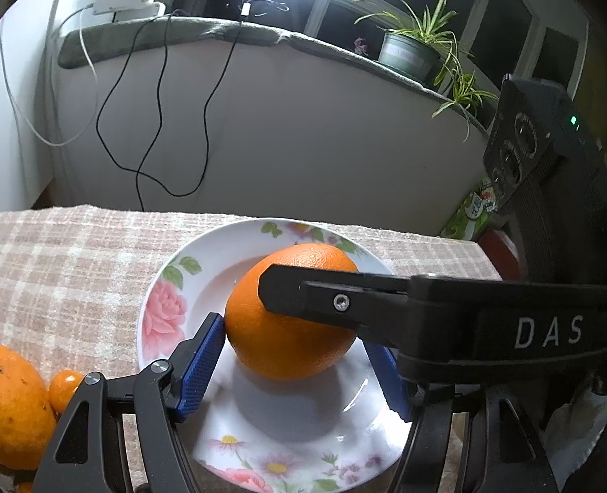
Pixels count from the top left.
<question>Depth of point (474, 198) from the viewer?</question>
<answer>692 millimetres</answer>
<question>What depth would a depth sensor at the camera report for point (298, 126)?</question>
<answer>446 millimetres</answer>
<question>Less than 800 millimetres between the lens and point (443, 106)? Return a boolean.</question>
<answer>true</answer>
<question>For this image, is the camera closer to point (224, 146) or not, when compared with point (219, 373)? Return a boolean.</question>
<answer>false</answer>
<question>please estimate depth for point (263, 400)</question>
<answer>117 millimetres</answer>
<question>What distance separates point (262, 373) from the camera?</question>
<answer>102 millimetres</answer>
